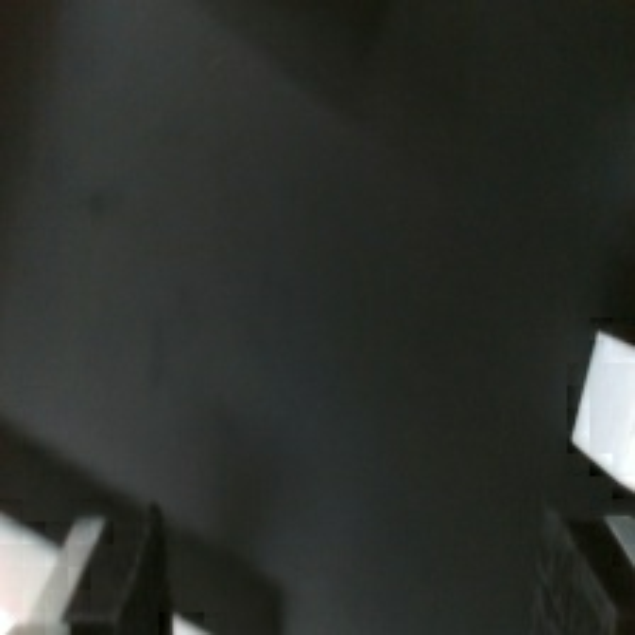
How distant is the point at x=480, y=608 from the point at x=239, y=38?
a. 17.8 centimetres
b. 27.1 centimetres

a.

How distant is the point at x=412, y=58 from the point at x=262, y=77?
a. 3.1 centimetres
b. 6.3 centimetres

b.

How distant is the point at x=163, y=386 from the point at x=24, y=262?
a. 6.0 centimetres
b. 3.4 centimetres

a.

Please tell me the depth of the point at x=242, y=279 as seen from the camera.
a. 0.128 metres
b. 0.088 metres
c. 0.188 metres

c.

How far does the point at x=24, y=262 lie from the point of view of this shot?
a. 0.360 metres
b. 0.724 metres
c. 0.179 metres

c.

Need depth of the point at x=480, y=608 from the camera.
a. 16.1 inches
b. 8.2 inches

b.

